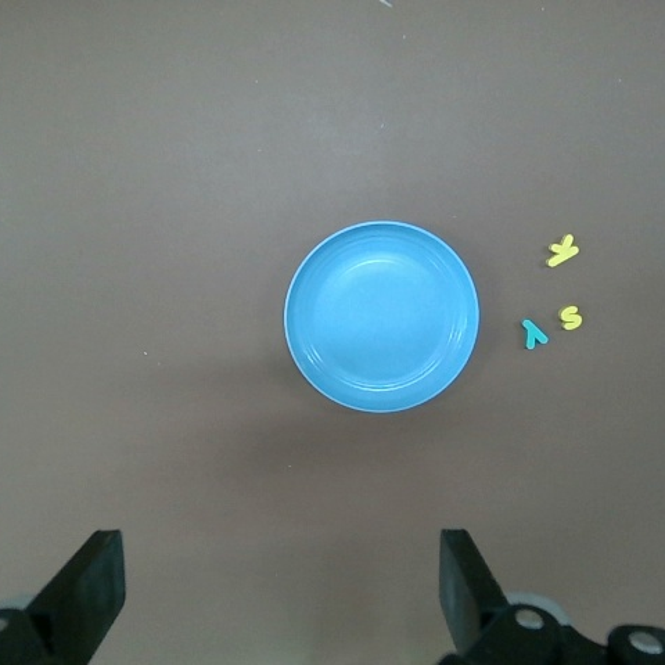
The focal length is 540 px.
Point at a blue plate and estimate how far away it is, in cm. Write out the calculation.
Location: (383, 305)
Edge pixels: (284, 317), (478, 317)
Size in the image = 478 − 284 = 194 px
Actual size ≈ 19.7 cm
Depth = focal length × actual size ÷ size in the image = 540 × 19.7 ÷ 194 = 54.8 cm
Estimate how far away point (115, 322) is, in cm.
57.6
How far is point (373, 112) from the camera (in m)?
0.532
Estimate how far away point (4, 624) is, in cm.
10.3
